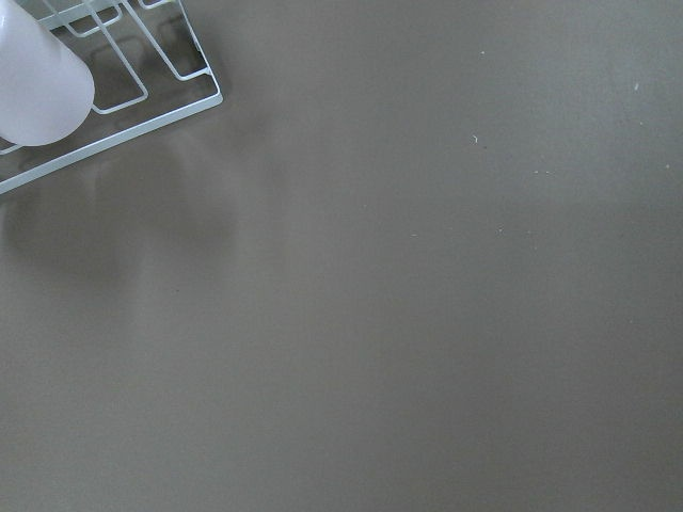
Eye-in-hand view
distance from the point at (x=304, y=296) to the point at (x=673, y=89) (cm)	39.7
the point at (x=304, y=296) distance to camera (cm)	41.2
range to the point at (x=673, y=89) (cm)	46.5
